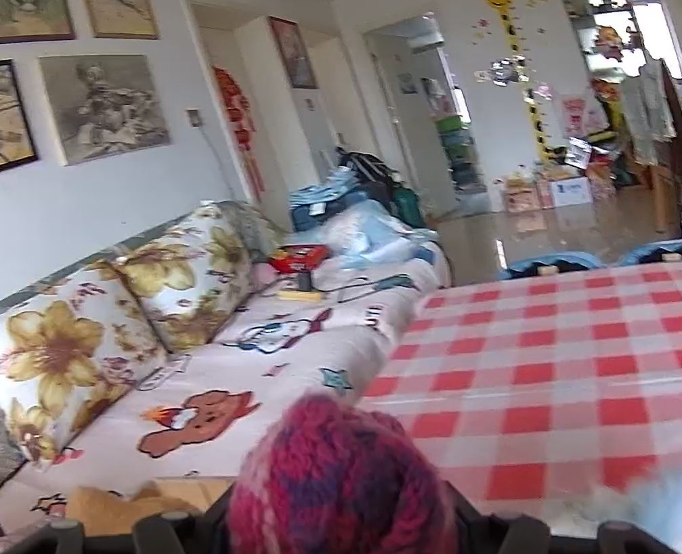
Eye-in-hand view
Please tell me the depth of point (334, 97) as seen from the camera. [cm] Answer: 383.8 cm, roughly.
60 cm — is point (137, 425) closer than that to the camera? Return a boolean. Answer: False
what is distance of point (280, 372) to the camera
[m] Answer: The camera is 1.090 m from point (280, 372).
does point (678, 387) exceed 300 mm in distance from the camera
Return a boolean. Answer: True
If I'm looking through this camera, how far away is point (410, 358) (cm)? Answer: Estimated at 74.1 cm.
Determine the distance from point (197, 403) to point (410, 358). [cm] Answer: About 55.8 cm apart.
